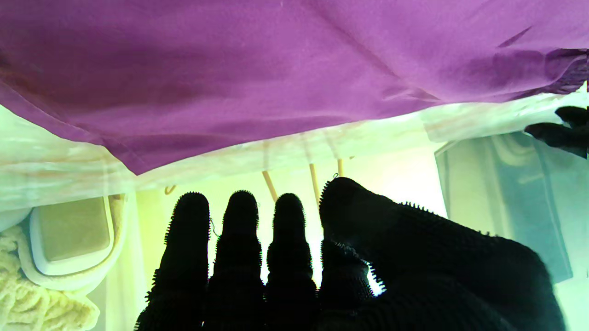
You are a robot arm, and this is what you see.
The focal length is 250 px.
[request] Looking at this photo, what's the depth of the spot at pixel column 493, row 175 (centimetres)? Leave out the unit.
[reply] 61.8
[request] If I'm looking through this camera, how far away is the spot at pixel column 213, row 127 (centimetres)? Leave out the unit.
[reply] 18.8
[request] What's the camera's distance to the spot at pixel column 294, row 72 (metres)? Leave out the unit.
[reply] 0.145
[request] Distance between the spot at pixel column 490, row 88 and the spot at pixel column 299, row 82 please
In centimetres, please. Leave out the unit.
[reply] 15.4
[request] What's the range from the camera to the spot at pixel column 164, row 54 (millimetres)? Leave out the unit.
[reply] 109
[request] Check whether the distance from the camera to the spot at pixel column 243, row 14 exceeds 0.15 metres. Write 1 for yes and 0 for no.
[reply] 0
